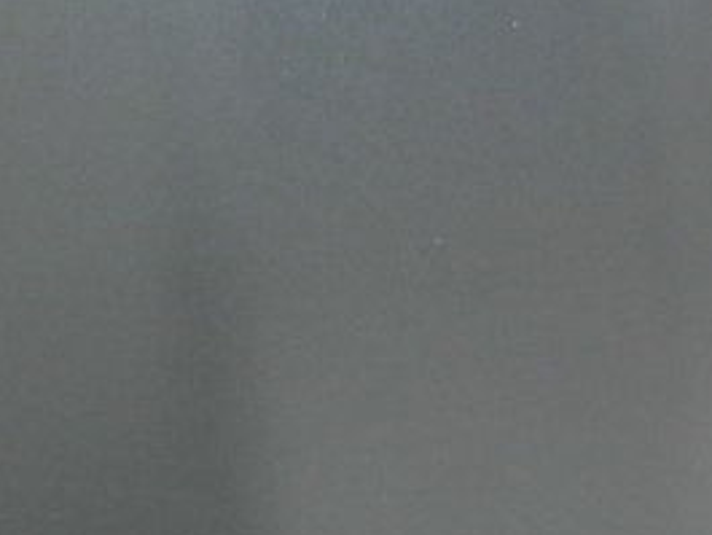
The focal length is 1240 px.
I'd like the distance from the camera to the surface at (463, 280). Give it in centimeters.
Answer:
34.3cm
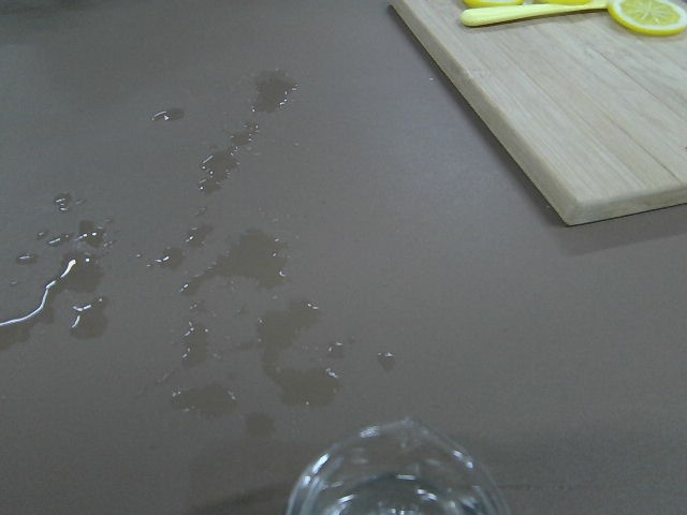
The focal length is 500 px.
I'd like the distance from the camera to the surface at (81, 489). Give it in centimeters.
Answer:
18.3cm
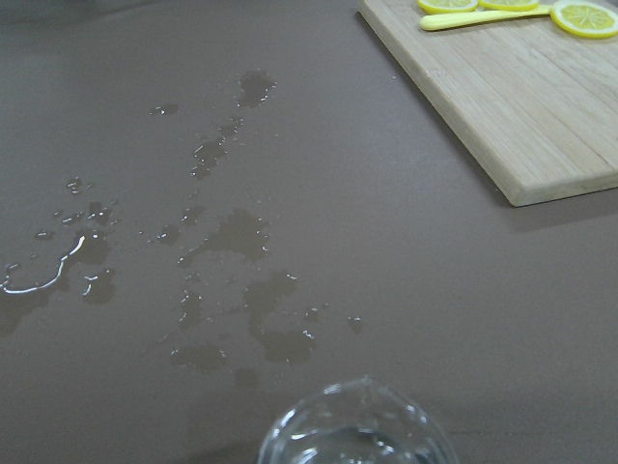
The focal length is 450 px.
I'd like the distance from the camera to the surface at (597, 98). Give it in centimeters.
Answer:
32.9cm
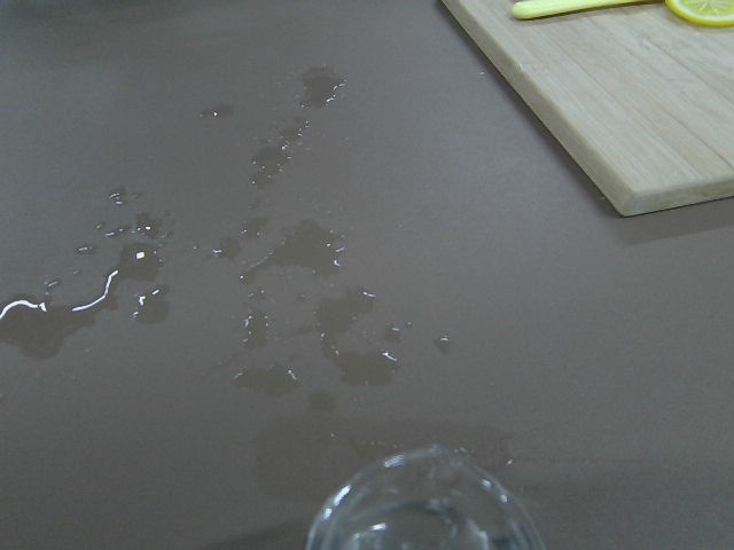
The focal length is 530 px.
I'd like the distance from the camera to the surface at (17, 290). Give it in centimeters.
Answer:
26.8cm
